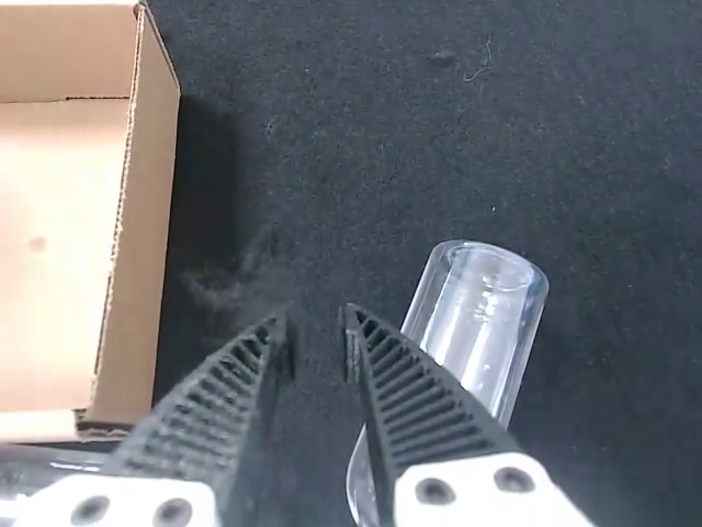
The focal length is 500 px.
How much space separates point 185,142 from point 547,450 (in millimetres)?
194

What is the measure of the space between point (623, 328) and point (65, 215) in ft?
0.759

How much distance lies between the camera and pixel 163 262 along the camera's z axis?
20.2 cm

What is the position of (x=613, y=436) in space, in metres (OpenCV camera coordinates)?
(0.097, 0.064, 0.179)

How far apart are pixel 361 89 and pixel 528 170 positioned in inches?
3.36

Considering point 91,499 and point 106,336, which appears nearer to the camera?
point 91,499

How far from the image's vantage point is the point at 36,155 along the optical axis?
0.221m

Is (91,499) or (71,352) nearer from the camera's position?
(91,499)

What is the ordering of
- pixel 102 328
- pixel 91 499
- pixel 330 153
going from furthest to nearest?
pixel 330 153 > pixel 102 328 > pixel 91 499

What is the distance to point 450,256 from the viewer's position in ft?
0.578

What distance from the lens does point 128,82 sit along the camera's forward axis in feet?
0.712

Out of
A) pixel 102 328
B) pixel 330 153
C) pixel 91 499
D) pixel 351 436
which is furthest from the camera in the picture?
pixel 330 153

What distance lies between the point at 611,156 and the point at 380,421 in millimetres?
186

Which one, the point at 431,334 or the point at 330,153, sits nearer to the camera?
the point at 431,334

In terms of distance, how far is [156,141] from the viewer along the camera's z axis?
7.68 inches

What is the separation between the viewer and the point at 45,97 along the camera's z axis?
0.225 m

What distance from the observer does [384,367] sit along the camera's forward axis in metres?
0.105

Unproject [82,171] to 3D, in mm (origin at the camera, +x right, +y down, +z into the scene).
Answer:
(-115, -38, 218)

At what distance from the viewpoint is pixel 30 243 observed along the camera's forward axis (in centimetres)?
20.6

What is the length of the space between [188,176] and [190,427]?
0.499ft

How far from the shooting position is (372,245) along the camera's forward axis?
0.206 m

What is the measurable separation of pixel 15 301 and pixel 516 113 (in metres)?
0.228

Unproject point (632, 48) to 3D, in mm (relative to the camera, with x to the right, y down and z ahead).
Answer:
(140, -102, 242)
